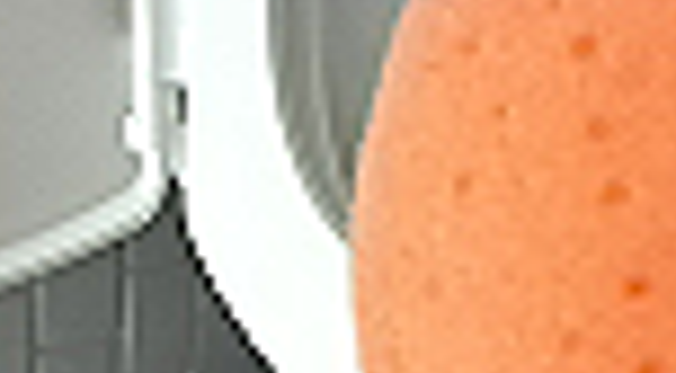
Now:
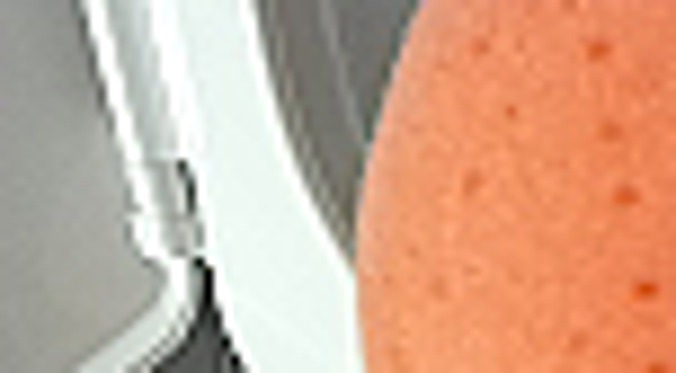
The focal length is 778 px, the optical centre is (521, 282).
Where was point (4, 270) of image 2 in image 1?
[19, 140]
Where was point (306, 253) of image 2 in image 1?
[273, 174]
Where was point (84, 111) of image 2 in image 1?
[106, 29]
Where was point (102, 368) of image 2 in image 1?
[82, 229]
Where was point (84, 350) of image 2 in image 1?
[69, 213]
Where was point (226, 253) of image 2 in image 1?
[201, 160]
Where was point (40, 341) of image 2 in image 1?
[36, 200]
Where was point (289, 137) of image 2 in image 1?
[274, 89]
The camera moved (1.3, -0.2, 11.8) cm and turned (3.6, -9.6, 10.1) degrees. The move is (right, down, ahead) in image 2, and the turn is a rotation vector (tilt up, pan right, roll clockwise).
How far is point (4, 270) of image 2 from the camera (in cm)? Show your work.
In image 1: (19, 140)
Lens distortion: small
With the camera's turn undone = (19, 140) rotated by (-3.6, 9.6, -10.1) degrees = (178, 271)
Disparity in x = 178 − 4 = 174 px
Pixels from centre = 178 − 521 = -343 px
Depth = (focal length × move right − pixels from centre × move ahead) ÷ disparity = (778 × 1.3 − (-343) × 11.8) ÷ 174 = (1011.4 − (-4047.4)) ÷ 174 = 5058.8 ÷ 174 = 29.1 cm
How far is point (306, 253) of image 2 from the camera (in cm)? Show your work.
In image 1: (273, 174)
Lens distortion: small
With the camera's turn undone = (273, 174) rotated by (-3.6, 9.6, -10.1) degrees = (401, 258)
Disparity in x = 401 − 306 = 95 px
Pixels from centre = 401 − 521 = -120 px
Depth = (focal length × move right − pixels from centre × move ahead) ÷ disparity = (778 × 1.3 − (-120) × 11.8) ÷ 95 = (1011.4 − (-1416)) ÷ 95 = 2427.4 ÷ 95 = 25.6 cm
